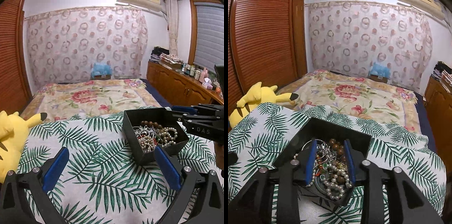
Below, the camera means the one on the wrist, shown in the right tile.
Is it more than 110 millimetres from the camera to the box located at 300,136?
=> yes
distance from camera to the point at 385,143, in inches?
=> The camera is 9.3 inches from the point at 385,143.
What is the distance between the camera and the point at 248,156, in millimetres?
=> That's 176 millimetres.
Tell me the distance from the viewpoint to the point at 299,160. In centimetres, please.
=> About 7.9 centimetres.
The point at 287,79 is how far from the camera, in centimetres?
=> I'd say 109.2 centimetres.
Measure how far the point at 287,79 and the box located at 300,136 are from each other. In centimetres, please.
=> That's roughly 113.5 centimetres.
